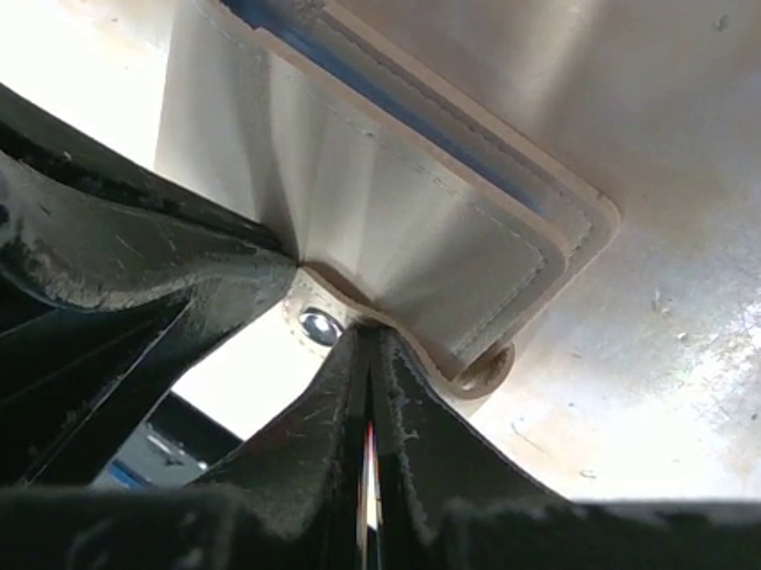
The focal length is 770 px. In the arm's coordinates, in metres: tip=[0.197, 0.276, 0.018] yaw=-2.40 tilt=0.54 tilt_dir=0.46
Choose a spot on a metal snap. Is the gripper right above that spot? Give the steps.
Metal snap: pixel (319, 325)
Spot straight below the gripper: (412, 286)
Error right in the image ≈ -0.011 m
Error up in the image ≈ 0.000 m
Image right, in the arm's axes = (cos(yaw), sin(yaw)) = (cos(-2.40), sin(-2.40)) = (-0.737, -0.675)
Image up, in the arm's axes = (-sin(yaw), cos(yaw)) = (0.675, -0.737)
Move = error right × image right + error up × image up = -0.011 × (-0.737, -0.675) + 0.000 × (0.675, -0.737) = (0.008, 0.007) m
Goal = tip + move = (0.197, 0.276) + (0.008, 0.007) = (0.205, 0.283) m
Distance to move = √(0.008² + 0.007²) = 0.011 m
Lined up (within 0.02 m)? 0.011 < 0.02, so yes
